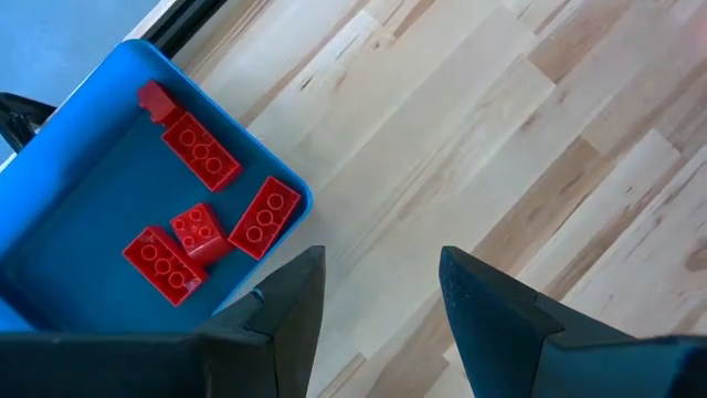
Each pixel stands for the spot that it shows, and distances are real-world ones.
Going straight from the spot at pixel <352, 286> to the spot at pixel <314, 375> covers 3.4 inches.
The spot at pixel <352, 286> sits 12.6 inches from the camera.
The spot at pixel <171, 328> has a depth from the camera of 12.5 inches.
